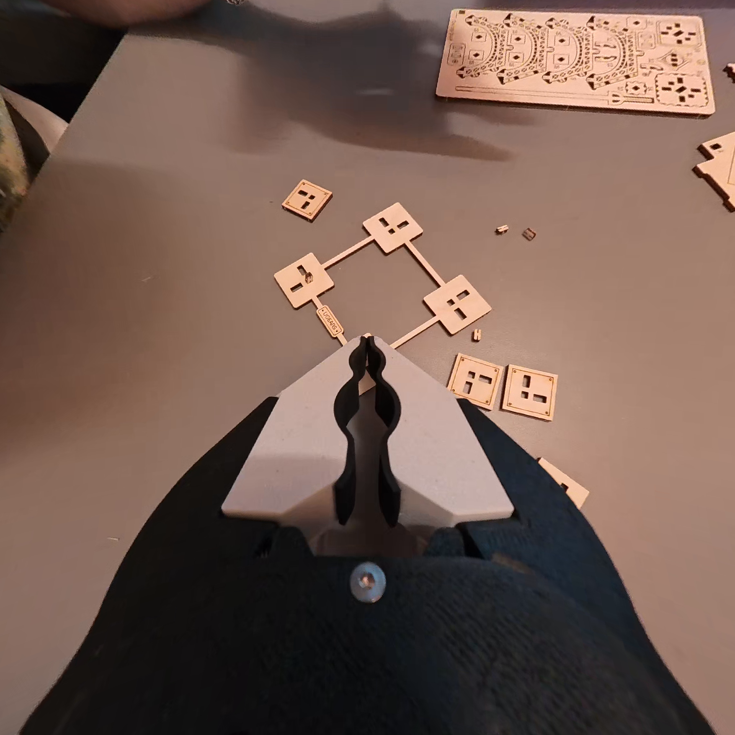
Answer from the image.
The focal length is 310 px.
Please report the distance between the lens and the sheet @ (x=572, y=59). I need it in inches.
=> 8.0 inches.
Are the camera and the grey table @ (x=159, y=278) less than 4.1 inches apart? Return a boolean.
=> False
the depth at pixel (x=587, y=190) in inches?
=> 7.0 inches.
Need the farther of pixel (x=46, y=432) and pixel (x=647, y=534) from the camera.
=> Pixel (x=46, y=432).
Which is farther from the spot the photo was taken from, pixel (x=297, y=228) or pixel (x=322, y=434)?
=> Pixel (x=297, y=228).
